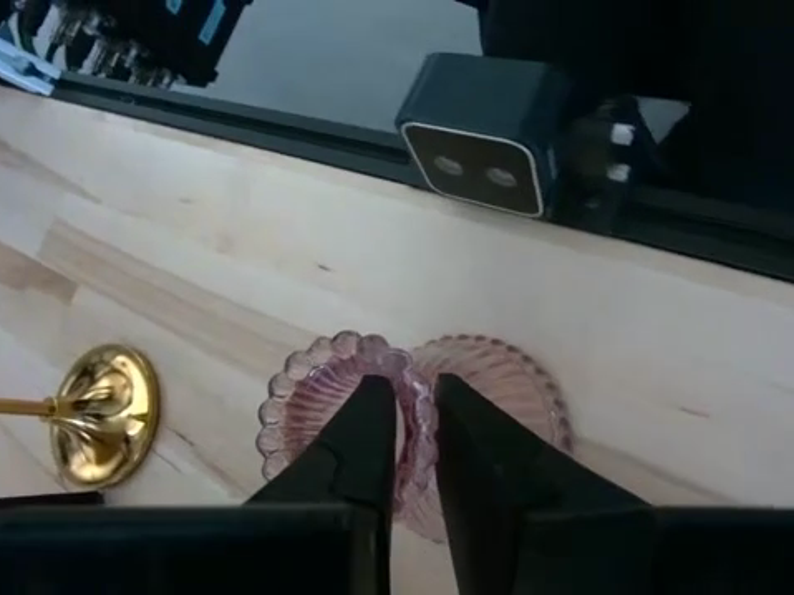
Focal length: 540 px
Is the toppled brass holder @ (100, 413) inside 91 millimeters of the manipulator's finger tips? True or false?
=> false
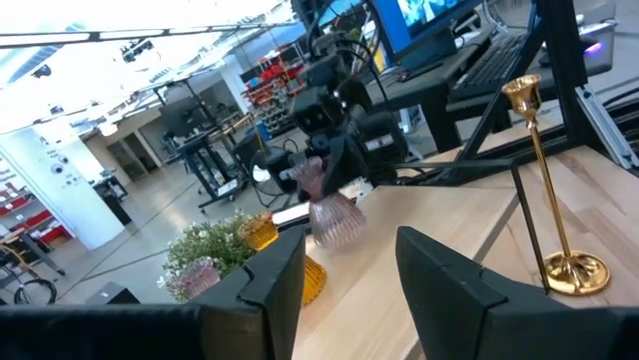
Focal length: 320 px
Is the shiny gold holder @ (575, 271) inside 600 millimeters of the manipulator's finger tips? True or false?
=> true
